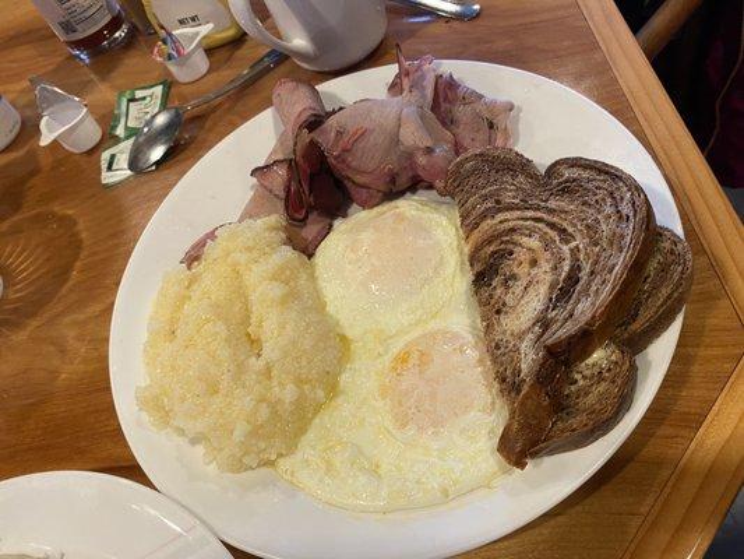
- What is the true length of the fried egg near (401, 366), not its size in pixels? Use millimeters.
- My estimate is 135 mm.
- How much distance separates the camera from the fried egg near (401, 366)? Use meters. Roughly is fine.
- Looks like 0.42 m.
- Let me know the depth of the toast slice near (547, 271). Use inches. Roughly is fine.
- 16 in from the camera.
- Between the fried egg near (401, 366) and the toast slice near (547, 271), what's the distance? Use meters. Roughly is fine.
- It's about 0.08 m.
